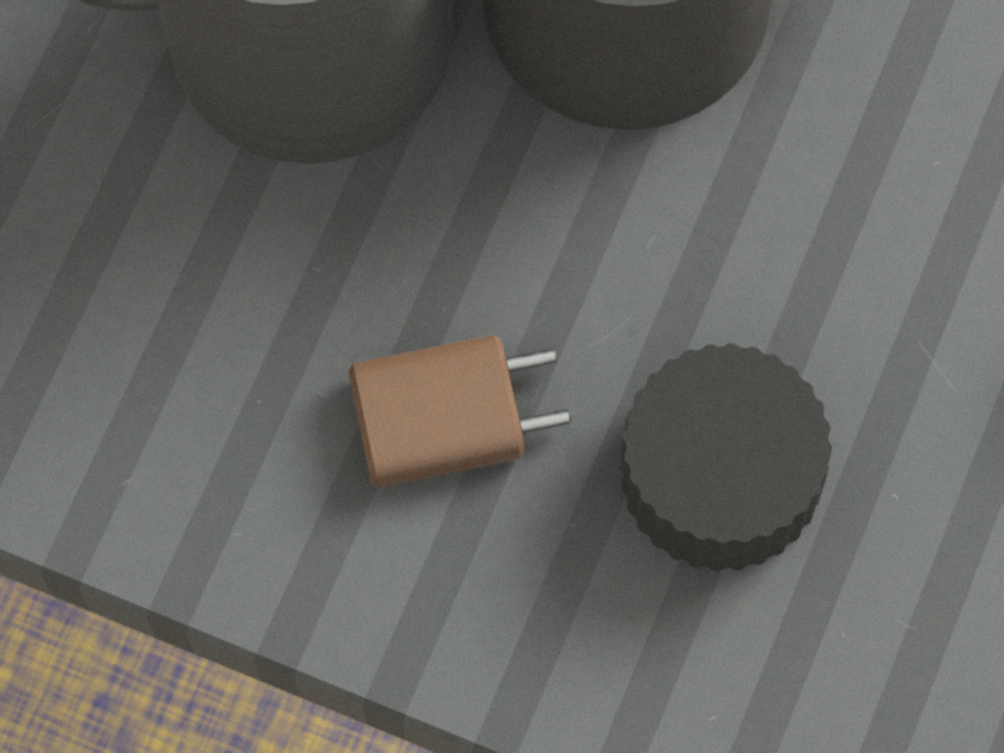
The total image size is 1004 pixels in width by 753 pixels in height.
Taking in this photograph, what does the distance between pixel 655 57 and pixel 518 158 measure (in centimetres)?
6.7

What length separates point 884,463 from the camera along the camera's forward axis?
37.97 inches

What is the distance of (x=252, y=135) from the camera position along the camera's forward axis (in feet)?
3.224

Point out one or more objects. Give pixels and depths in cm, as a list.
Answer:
- charger [443, 410]: 95.4 cm

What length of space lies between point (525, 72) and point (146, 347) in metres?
0.139

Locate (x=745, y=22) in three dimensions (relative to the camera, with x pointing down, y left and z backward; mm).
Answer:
(-102, -70, -959)

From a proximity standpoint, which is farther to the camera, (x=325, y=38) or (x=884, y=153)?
(x=884, y=153)

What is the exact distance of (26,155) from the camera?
997 mm

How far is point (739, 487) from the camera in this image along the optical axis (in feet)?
3.052

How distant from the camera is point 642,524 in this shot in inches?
37.43

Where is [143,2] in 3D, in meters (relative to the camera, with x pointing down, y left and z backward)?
(-0.110, 0.106, -0.980)

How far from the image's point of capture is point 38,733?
1.712 meters

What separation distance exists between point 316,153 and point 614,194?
3.52 inches

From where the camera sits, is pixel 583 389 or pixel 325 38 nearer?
pixel 325 38

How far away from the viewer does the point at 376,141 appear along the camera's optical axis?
0.992 metres

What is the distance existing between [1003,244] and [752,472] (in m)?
0.115

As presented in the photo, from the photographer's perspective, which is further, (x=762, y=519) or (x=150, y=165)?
(x=150, y=165)

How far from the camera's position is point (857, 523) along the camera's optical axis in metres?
0.959
